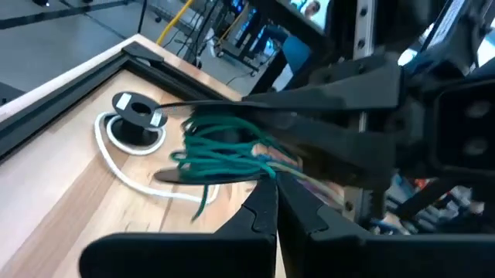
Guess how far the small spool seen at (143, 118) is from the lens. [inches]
~11.7 in.

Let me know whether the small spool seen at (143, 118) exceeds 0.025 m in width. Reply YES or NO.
YES.

